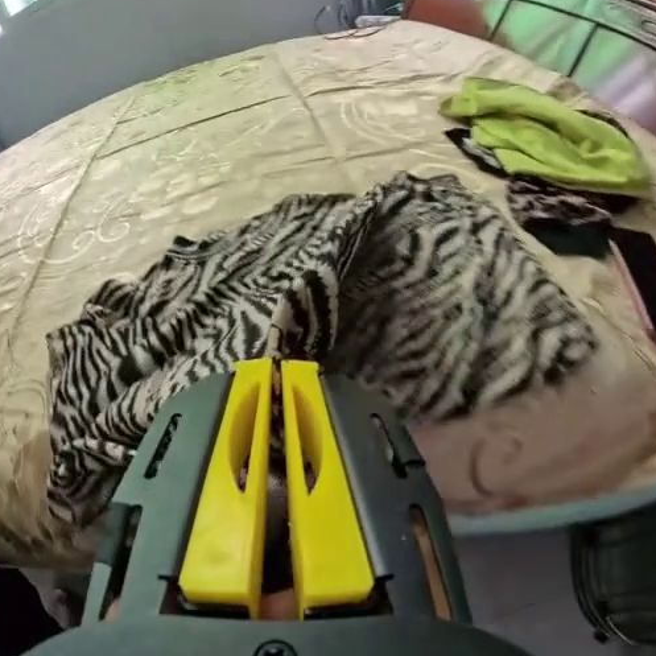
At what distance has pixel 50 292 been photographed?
526 mm

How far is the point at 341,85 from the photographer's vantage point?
3.097ft

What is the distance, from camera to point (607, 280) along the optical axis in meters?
0.416

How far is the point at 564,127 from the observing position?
1.790 ft

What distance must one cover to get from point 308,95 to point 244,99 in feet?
0.634

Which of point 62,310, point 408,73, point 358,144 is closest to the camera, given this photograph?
point 62,310

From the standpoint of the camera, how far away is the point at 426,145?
67.7cm

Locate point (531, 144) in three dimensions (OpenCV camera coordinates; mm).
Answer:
(366, -336, 578)

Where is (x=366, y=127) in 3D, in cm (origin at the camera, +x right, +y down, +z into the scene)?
(8.9, -43.4, 74.7)

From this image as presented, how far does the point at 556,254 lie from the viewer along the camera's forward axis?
0.451 m

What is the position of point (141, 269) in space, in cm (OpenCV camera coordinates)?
(-27.7, -9.5, 51.3)

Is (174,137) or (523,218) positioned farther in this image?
(174,137)

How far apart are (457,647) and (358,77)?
48.63 inches

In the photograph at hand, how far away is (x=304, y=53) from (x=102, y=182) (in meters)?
0.990

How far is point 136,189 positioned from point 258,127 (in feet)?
1.038

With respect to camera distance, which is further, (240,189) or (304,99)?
(304,99)

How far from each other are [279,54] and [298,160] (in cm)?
103.1

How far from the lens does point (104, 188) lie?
74.4 centimetres

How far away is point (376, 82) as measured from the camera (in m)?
0.935

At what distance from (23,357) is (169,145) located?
63.5cm

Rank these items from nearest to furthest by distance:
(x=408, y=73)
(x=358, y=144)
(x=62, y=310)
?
1. (x=62, y=310)
2. (x=358, y=144)
3. (x=408, y=73)

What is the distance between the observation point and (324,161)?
0.664m

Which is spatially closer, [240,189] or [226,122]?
[240,189]
